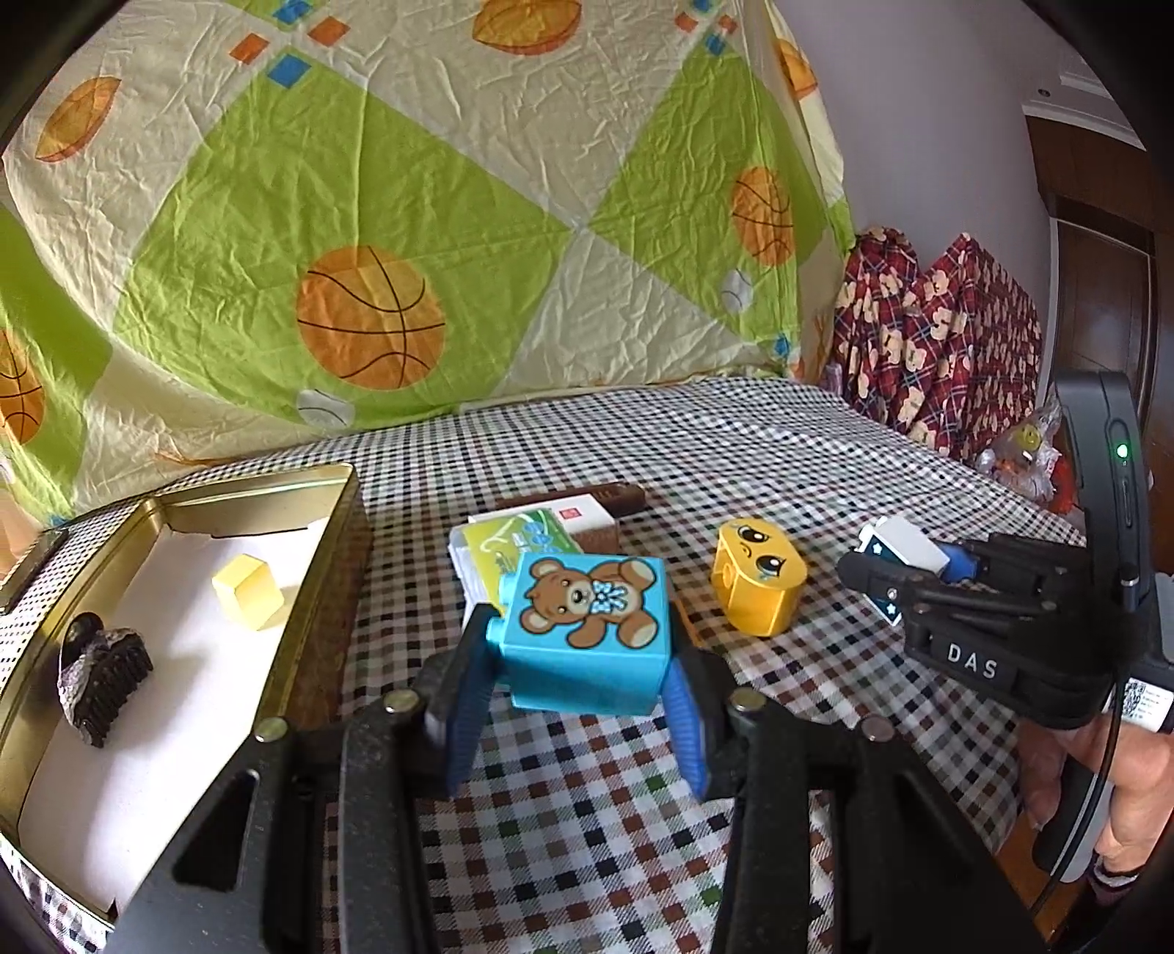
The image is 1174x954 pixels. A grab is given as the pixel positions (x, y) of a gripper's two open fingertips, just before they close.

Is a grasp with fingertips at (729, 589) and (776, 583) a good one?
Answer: No

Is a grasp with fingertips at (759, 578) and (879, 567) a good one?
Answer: No

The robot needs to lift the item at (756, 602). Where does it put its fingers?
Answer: [[673, 584], [815, 573]]

